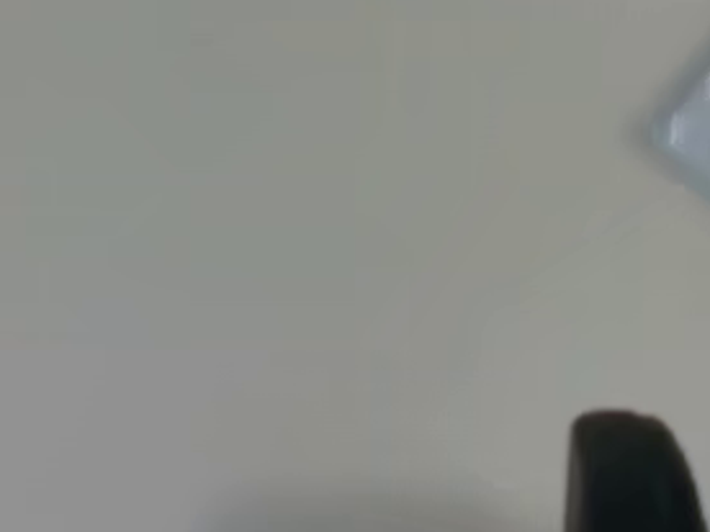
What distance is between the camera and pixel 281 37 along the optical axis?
0.665m

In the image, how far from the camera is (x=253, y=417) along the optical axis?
2.088ft

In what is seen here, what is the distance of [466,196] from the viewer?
0.648 metres

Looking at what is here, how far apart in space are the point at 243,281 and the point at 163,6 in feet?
0.410

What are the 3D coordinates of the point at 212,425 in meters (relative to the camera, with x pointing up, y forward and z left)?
(-0.064, 0.637, 0.057)

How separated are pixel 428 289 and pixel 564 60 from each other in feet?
0.371

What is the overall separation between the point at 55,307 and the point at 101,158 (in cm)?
6.5

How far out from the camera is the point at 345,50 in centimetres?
66.2

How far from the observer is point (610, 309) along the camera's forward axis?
63.5 centimetres

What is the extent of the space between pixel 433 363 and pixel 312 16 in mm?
157

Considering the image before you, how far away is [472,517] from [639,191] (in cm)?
14.8

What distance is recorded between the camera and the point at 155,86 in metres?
0.664

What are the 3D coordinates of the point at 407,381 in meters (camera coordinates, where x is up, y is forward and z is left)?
(-0.046, 0.635, -0.021)

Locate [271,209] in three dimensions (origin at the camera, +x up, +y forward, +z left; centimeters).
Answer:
(2.3, 65.2, 3.5)

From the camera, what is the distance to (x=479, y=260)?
0.642 meters

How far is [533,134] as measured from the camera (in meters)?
0.651

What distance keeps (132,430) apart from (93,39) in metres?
0.167

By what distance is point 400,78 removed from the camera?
65.9 cm
